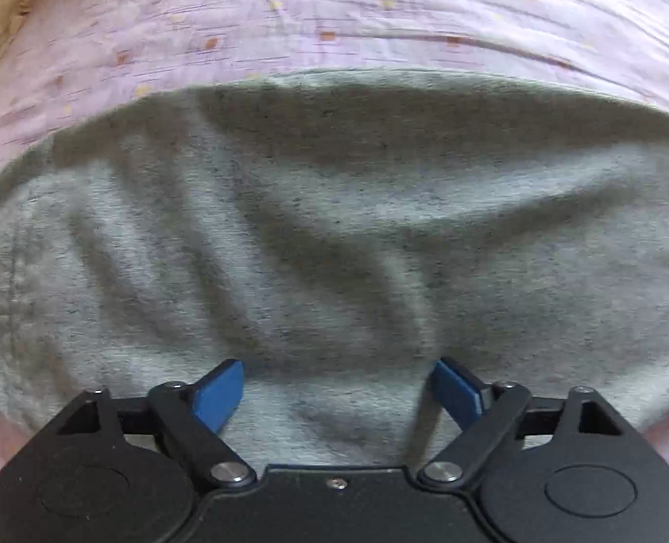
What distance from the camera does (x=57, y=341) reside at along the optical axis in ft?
0.47

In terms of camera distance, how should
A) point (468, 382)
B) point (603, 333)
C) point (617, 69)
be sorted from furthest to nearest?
point (617, 69) > point (603, 333) > point (468, 382)

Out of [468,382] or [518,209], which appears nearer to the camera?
[468,382]

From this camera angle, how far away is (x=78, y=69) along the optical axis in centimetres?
21.7

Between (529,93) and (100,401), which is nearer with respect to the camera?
(100,401)

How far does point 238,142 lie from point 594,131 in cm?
18.0

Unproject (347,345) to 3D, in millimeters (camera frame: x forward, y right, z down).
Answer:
(139, 5, 28)

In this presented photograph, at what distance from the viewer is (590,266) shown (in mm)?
139

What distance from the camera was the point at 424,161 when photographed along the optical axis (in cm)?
15.0

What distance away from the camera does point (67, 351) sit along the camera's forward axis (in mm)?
142

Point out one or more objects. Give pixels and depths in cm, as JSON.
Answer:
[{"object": "pants", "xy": [325, 236], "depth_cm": 14.7}, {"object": "patterned pink sheet", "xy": [334, 28], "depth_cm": 19.2}]

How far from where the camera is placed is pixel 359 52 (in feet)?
0.61

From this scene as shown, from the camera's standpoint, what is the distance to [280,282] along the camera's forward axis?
0.478 feet

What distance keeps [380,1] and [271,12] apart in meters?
0.07

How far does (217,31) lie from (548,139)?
0.712 ft

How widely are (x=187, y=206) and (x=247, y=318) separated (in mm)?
56

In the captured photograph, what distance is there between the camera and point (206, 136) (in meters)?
0.15

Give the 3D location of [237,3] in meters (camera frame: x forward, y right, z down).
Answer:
(0.211, -0.072, -0.201)
